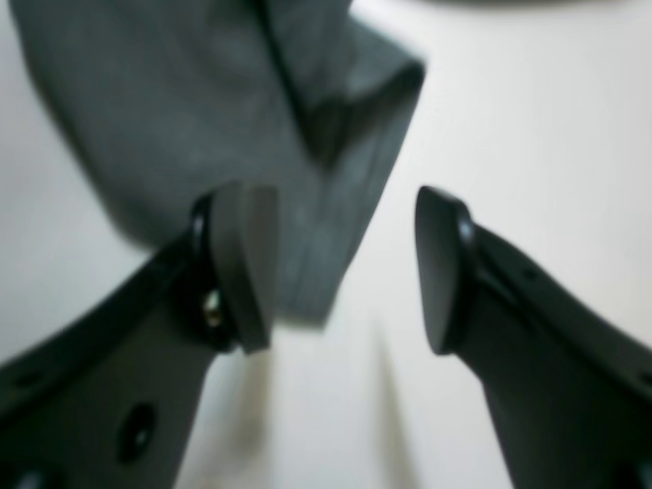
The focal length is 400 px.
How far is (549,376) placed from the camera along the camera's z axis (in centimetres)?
6.2

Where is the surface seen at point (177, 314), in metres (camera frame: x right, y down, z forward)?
(-0.030, 0.014, 0.082)

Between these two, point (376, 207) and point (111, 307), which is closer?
point (111, 307)

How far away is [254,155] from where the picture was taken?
0.169 meters

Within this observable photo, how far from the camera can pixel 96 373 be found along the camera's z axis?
60 mm

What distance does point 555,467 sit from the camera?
6.3 centimetres

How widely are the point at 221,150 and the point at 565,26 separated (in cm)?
17.3

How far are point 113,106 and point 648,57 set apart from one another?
0.821ft

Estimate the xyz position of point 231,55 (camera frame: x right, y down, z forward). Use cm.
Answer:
(-3.9, -7.8, 16.7)

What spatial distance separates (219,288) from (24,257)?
116 mm

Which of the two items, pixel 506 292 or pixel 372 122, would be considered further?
pixel 372 122

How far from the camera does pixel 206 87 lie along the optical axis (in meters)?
0.166

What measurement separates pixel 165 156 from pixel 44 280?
0.066 metres

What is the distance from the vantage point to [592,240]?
0.184 m

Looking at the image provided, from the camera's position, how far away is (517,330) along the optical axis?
69 millimetres

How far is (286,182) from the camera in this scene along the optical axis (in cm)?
16.9

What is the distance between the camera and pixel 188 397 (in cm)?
8.6

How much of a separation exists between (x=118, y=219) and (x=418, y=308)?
0.128 metres

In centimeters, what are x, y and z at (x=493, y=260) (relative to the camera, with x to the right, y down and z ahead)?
(3.4, 0.3, 7.9)

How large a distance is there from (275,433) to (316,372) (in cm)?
2.9

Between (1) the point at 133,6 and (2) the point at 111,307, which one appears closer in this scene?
(2) the point at 111,307
